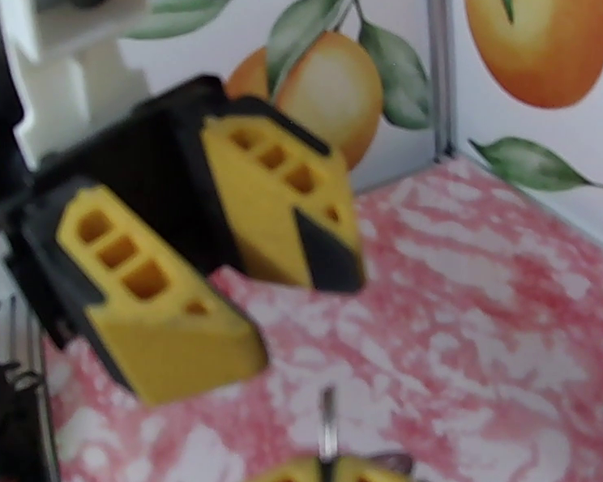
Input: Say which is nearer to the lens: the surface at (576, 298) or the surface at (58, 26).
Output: the surface at (58, 26)
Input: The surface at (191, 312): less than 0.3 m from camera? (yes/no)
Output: yes
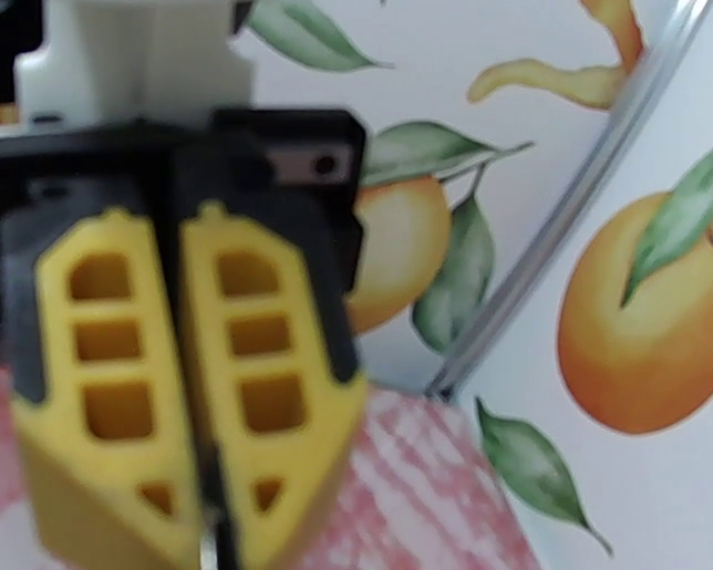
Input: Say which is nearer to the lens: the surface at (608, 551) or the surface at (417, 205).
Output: the surface at (608, 551)
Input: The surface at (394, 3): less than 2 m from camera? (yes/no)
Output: yes
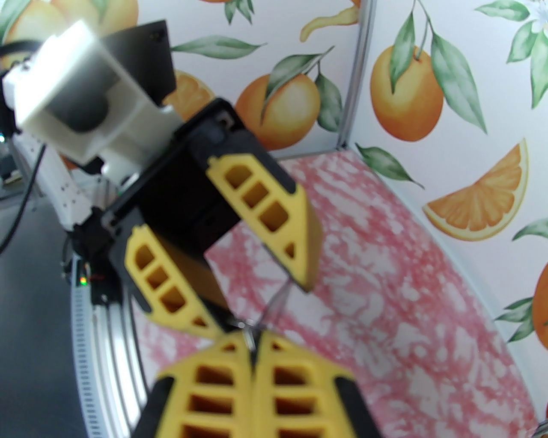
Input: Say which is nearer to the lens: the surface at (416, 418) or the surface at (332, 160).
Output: the surface at (416, 418)
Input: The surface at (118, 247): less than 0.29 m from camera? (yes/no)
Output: yes
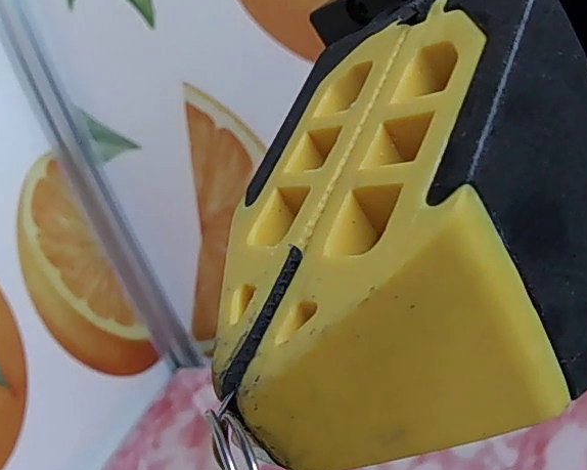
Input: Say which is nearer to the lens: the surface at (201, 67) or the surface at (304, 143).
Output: the surface at (304, 143)
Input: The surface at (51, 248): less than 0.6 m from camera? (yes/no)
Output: no
